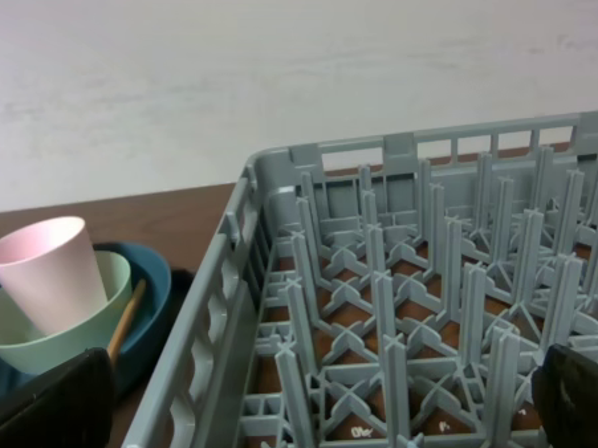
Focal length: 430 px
the spot at (151, 122) vs the spot at (328, 347) nearer:
the spot at (328, 347)
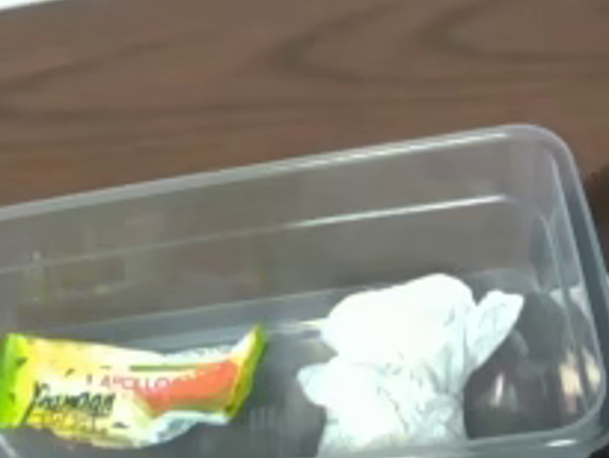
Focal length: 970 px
the spot at (179, 367) vs the spot at (429, 7) nearer:
the spot at (179, 367)
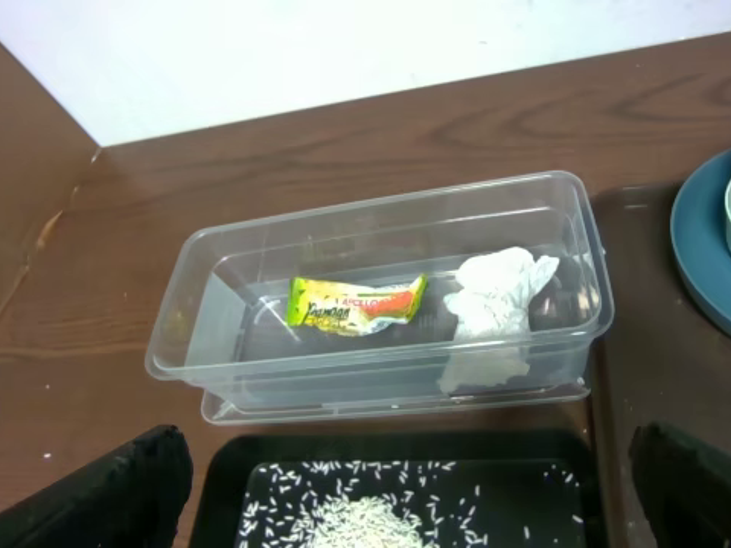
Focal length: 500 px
the spot at (369, 203) vs the spot at (245, 356) nearer:
the spot at (369, 203)
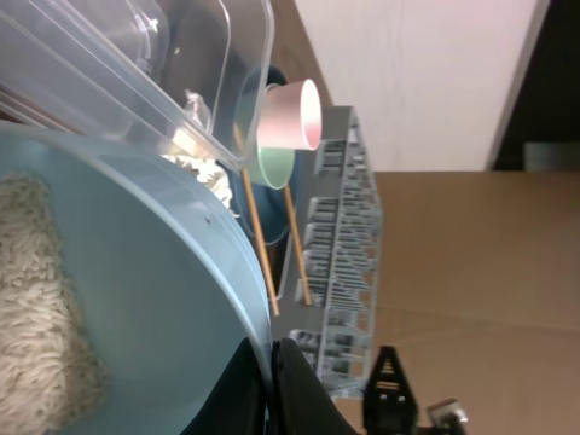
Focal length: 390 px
the spot at (145, 116) vs the spot at (430, 323) nearer:
the spot at (145, 116)
